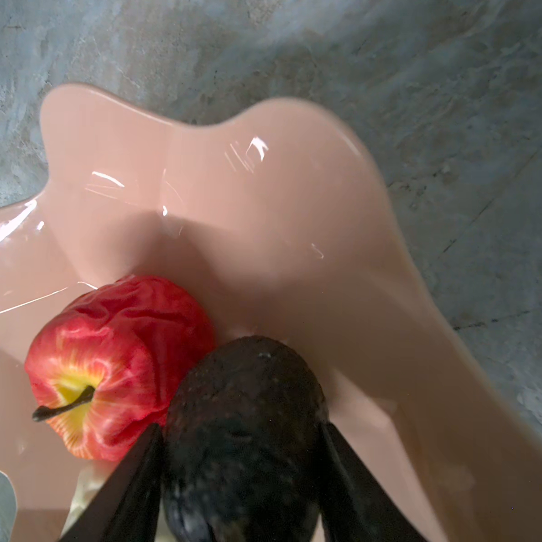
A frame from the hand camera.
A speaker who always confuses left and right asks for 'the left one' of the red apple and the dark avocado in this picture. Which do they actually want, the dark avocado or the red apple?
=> the dark avocado
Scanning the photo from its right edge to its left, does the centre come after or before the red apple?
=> before
